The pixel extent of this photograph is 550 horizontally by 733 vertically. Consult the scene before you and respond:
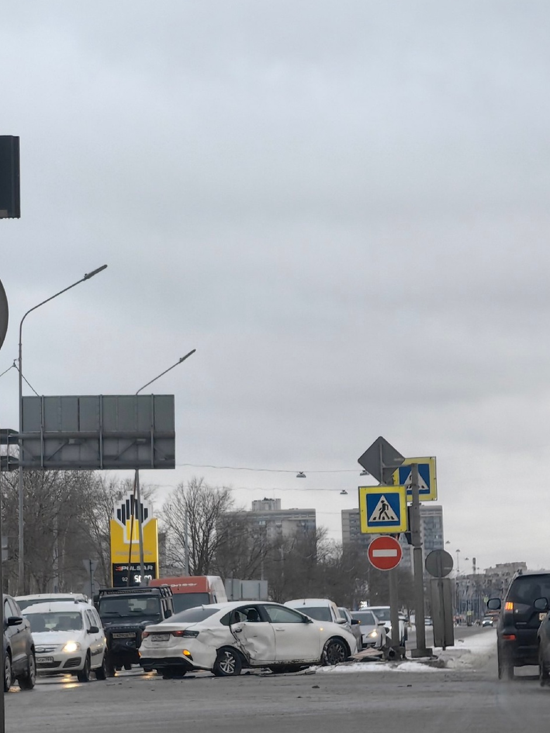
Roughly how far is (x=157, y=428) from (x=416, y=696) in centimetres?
3395

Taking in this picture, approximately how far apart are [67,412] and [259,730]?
39170 millimetres

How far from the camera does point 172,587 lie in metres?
48.9

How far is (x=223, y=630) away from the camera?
29826mm

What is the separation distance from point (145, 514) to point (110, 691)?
3237 centimetres

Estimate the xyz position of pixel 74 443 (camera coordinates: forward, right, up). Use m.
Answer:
(54.09, -7.01, -2.67)

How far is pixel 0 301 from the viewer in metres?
8.16

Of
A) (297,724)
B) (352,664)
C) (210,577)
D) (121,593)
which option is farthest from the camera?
(210,577)

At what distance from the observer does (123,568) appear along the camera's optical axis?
54.6 metres

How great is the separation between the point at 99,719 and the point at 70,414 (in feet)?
121

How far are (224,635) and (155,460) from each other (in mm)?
24237

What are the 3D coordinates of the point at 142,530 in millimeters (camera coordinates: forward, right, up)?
(54524, -4662, -5794)

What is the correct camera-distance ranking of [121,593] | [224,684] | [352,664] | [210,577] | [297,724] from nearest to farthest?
1. [297,724]
2. [224,684]
3. [352,664]
4. [121,593]
5. [210,577]

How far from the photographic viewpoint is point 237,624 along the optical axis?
30.1 meters

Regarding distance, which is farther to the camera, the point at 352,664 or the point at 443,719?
the point at 352,664

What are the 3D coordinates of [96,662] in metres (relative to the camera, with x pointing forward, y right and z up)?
(32.68, -3.79, -6.30)

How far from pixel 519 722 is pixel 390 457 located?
54.8ft

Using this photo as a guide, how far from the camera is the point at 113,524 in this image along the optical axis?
5536cm

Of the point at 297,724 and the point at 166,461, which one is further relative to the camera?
the point at 166,461

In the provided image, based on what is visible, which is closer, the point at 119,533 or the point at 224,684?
the point at 224,684

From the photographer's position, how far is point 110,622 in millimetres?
38491

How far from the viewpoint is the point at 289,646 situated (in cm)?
3096

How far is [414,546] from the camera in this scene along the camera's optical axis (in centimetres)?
3248
